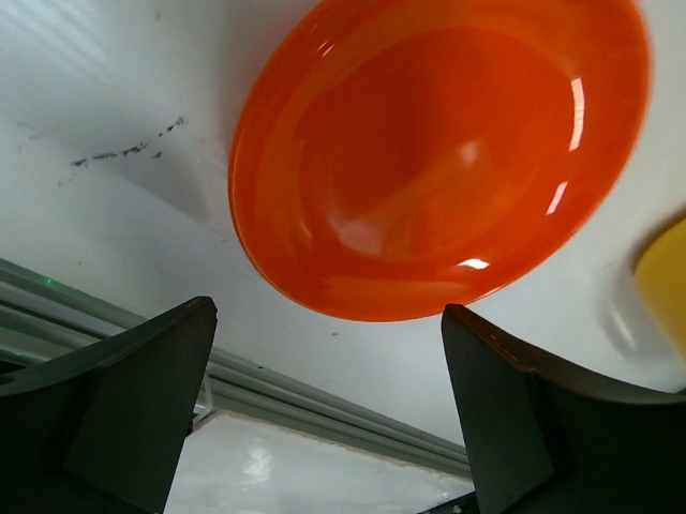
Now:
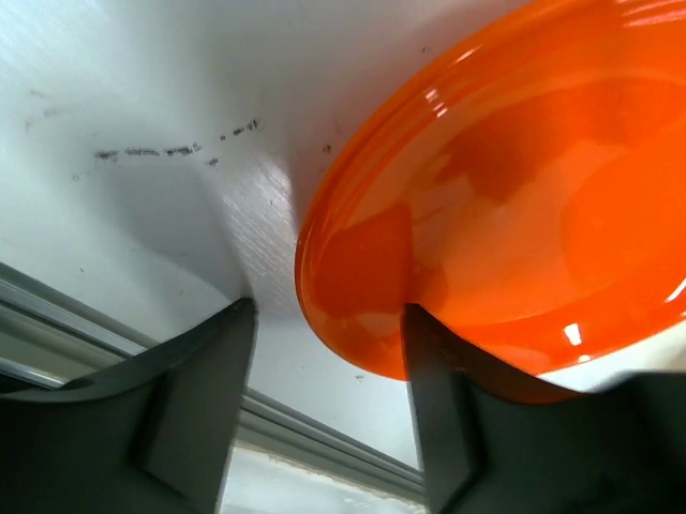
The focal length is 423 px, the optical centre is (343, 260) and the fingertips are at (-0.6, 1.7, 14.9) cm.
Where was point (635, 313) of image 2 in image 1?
[531, 233]
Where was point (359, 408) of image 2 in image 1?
[347, 367]
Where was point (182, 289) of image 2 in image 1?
[161, 268]
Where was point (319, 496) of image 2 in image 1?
[339, 469]
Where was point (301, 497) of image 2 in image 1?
[322, 473]
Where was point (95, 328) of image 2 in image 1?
[81, 314]
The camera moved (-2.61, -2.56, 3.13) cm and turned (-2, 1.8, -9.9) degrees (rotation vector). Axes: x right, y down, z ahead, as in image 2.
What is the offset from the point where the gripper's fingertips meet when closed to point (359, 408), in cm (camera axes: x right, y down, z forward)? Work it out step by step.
In image 1: (347, 367)
Lens distortion: small
Without the rotation = (347, 367) rotated by (2, -1.8, 9.9) degrees = (317, 350)
Parallax in y = 350 - 408 = -58 px
Pixels from centre = 350 - 260 = 90 px
Depth = (focal length × move down - pixels from centre × move ahead) / parallax = (423 × (-2.56) - 90 × 3.13) / (-58) = (-1082.88 - 281.7) / (-58) = -1364.58 / (-58) = 23.5 cm
Right of the camera = (x - centre x) × depth / focal length = (359 - 343) × 23.5 / 423 = 0.9 cm
Down from the camera = (y - centre y) × depth / focal length = (408 - 260) × 23.5 / 423 = 8.2 cm
From the fingertips = (right, down, depth) - fingertips = (0.9, 8.2, 23.5) - (-0.6, 1.7, 14.9) = (1.5, 6.5, 8.6) cm
Would the fingertips close on that exact spot? no
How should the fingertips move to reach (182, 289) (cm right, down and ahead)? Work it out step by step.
In image 1: (161, 268)
Lens distortion: small
Without the rotation = (161, 268) rotated by (2, -1.8, 9.9) degrees = (147, 220)
Parallax in y = 220 - 289 = -69 px
Pixels from centre = 220 - 260 = -40 px
Depth = (focal length × move down - pixels from centre × move ahead) / parallax = (423 × (-2.56) - (-40) × 3.13) / (-69) = (-1082.88 - (-125.2)) / (-69) = -957.68 / (-69) = 13.9 cm
Right of the camera = (x - centre x) × depth / focal length = (182 - 343) × 13.9 / 423 = -5.3 cm
Down from the camera = (y - centre y) × depth / focal length = (289 - 260) × 13.9 / 423 = 1.0 cm
From the fingertips = (right, down, depth) - fingertips = (-5.3, 1.0, 13.9) - (-0.6, 1.7, 14.9) = (-4.7, -0.7, -1.0) cm
Would the fingertips close on that exact spot? maybe
